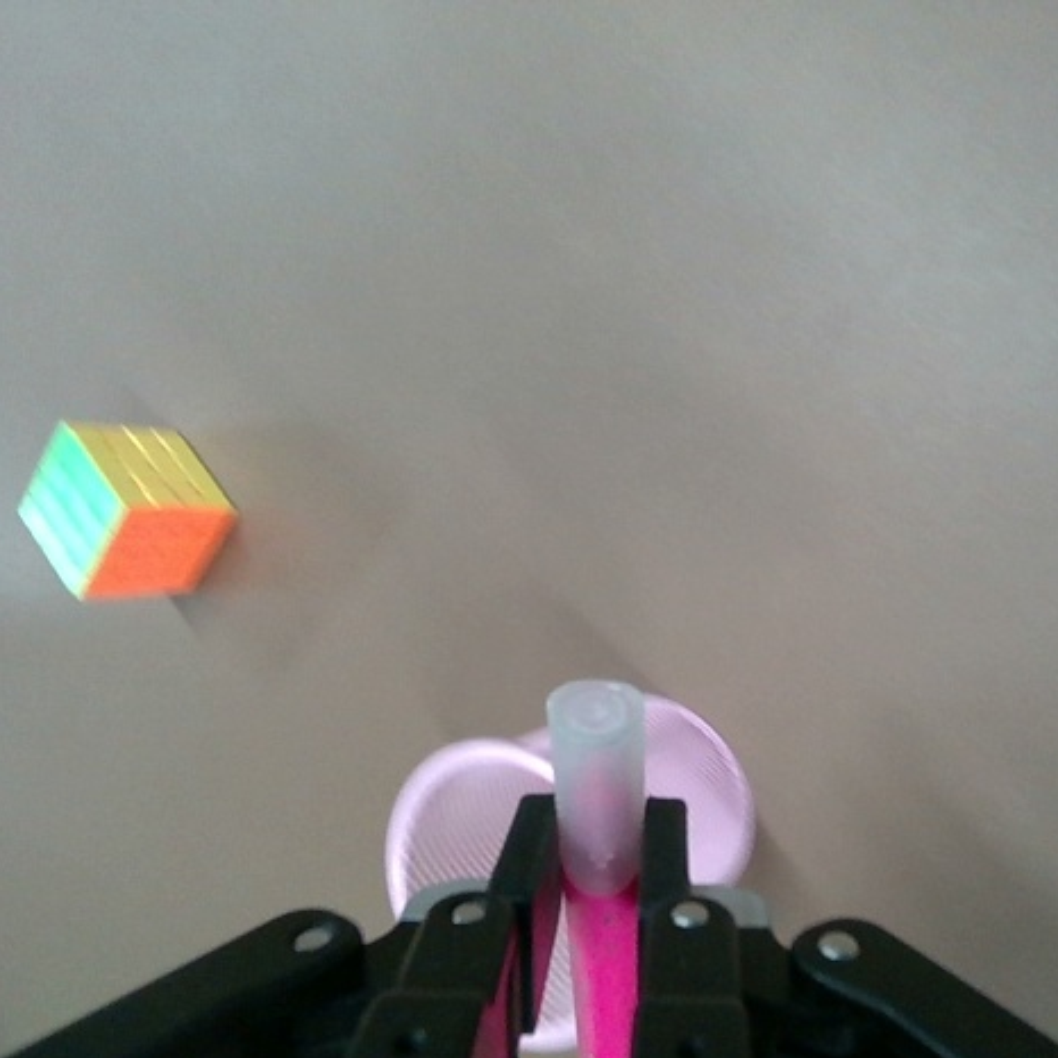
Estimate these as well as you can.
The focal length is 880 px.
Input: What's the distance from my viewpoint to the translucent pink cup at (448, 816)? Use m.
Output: 0.292 m from the camera.
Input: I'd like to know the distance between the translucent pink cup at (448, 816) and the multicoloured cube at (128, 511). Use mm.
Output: My estimate is 227 mm.
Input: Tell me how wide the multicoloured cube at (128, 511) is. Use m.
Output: Roughly 0.100 m.
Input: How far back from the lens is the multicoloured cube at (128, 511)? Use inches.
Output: Around 15.6 in.
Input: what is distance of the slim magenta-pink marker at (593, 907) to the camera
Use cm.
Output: That's 15.5 cm.
